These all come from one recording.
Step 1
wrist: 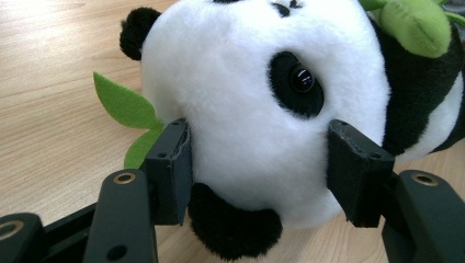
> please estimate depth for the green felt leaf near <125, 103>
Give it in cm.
about 12.5 cm
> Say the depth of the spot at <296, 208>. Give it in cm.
about 11.2 cm
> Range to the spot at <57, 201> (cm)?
about 11.9 cm
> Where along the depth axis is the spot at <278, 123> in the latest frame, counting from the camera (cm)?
about 10.2 cm
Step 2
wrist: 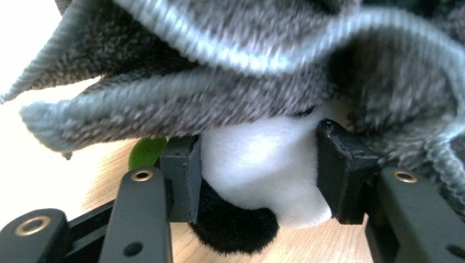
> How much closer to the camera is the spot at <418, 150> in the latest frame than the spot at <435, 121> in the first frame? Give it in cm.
2.8 cm
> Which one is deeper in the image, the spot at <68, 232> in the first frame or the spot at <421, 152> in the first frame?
the spot at <421, 152> in the first frame
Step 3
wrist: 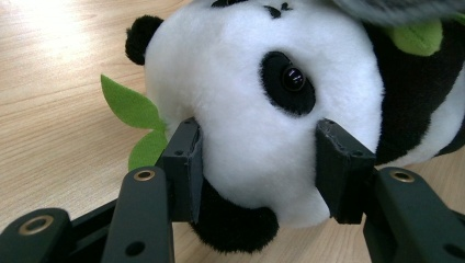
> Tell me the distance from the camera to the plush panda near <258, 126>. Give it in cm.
about 10.4 cm
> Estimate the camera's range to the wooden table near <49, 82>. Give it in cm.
about 15.9 cm
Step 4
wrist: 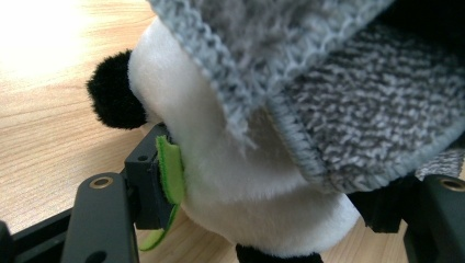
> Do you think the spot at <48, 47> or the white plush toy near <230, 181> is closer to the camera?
the white plush toy near <230, 181>
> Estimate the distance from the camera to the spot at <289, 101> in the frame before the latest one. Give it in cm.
about 10.7 cm
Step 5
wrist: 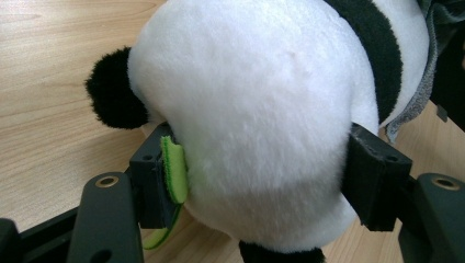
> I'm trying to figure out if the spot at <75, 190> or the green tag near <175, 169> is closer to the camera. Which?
the green tag near <175, 169>
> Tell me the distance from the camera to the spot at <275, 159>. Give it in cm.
about 7.1 cm
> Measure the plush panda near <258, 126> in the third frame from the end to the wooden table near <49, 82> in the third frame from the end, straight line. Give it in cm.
about 14.8 cm
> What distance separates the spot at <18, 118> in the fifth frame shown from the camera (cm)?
about 12.5 cm
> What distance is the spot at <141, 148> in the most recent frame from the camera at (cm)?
about 7.6 cm
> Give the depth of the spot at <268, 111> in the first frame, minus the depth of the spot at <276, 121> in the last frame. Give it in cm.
3.1 cm
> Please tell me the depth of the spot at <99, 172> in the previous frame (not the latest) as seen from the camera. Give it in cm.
about 13.2 cm
